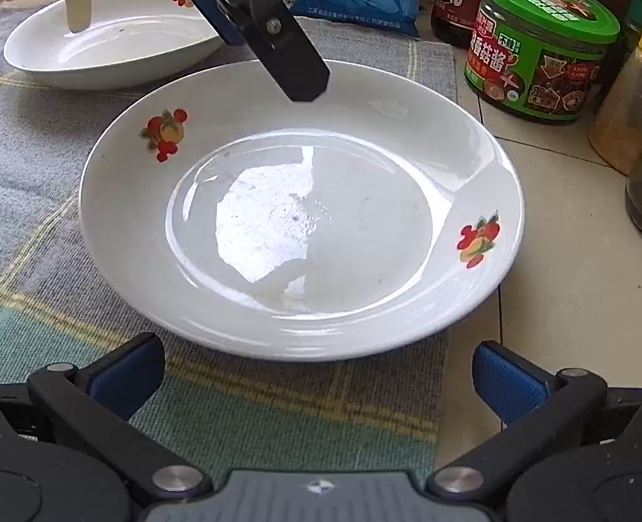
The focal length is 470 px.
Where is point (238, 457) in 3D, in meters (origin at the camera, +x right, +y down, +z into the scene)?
(-0.026, 0.062, 0.141)

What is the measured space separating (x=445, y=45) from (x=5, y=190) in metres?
0.335

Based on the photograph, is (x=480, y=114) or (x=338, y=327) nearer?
(x=338, y=327)

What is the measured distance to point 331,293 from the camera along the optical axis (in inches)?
7.09

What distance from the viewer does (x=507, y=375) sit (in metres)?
0.108

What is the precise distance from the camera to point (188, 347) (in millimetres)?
165

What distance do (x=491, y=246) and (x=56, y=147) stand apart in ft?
0.755

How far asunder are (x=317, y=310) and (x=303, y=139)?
0.348 feet

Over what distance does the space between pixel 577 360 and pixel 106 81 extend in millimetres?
286

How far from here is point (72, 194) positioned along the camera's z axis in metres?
0.211

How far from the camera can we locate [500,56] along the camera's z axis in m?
0.275

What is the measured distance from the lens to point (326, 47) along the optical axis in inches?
13.11

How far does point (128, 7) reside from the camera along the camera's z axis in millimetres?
341

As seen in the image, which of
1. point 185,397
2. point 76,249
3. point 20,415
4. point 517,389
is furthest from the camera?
point 76,249

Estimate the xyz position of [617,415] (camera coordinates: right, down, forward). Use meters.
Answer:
(0.059, 0.032, 0.078)

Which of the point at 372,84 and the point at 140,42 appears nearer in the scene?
the point at 372,84

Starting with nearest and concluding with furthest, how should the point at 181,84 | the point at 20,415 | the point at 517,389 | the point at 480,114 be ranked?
the point at 20,415 → the point at 517,389 → the point at 181,84 → the point at 480,114

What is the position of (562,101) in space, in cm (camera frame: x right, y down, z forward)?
(16.2, -10.4, 27.7)

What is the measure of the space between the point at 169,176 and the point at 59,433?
0.156 meters

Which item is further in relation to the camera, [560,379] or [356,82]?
[356,82]

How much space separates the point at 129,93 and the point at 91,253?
6.68 inches

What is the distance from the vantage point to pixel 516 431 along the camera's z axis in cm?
6.9

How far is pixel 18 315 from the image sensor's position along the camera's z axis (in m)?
0.163
